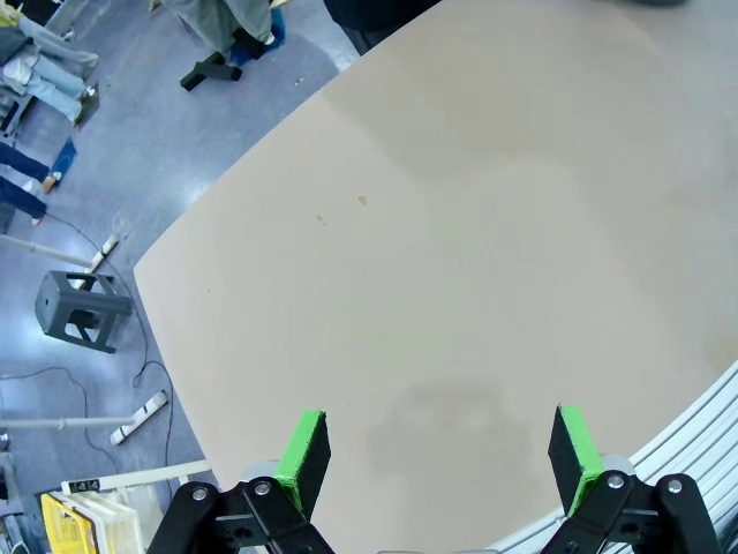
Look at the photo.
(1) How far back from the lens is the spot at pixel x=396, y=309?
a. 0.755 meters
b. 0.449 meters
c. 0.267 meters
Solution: b
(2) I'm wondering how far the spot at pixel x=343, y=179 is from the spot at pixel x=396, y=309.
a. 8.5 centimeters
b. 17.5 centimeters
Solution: b
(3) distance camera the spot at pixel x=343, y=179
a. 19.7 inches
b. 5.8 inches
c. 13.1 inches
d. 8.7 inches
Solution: a
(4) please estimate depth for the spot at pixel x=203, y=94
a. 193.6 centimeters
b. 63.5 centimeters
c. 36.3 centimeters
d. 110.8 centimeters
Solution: a
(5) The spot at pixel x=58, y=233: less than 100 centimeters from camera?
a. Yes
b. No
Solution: b
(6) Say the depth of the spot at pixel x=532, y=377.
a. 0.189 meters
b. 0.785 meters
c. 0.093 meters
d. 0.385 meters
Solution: d
